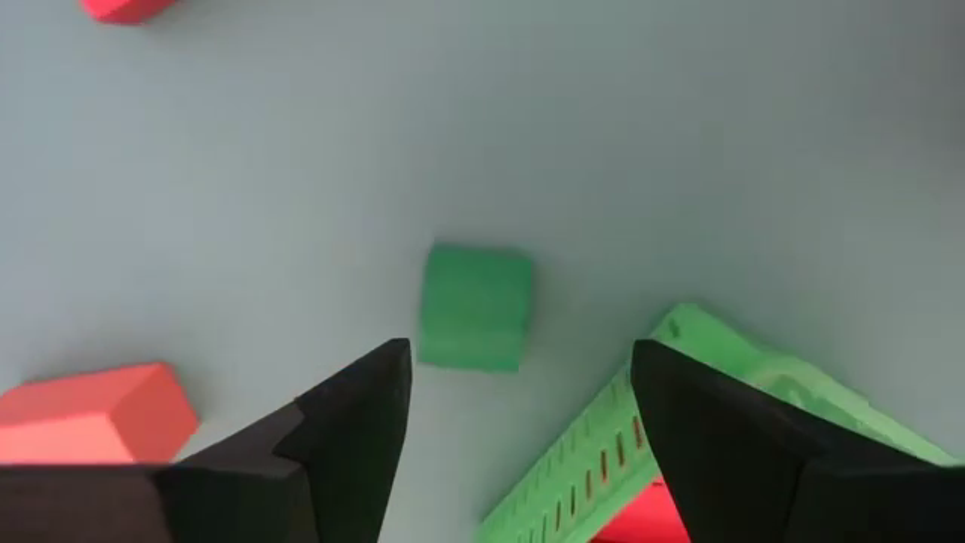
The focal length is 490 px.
If you rotated this photo by 180 degrees, would the red block at (x=106, y=417) be the higher of the two, compared with the green block at (x=477, y=281)? Return JSON. -> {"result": "yes"}
Is it wrong to say the red block at (x=106, y=417) isn't to the right of the green block at (x=477, y=281)? Return JSON. -> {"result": "no"}
If the green block at (x=477, y=281) were moved to the other side of the red block at (x=106, y=417), which way would it travel in the picture, left or right? Return JSON. -> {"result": "left"}
